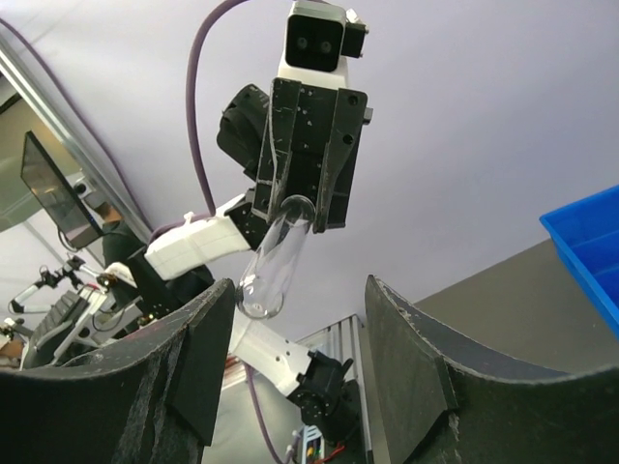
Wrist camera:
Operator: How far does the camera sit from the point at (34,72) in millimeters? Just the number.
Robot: 750
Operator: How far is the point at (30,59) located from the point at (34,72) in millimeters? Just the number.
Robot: 24
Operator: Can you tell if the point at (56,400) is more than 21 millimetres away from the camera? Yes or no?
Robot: yes
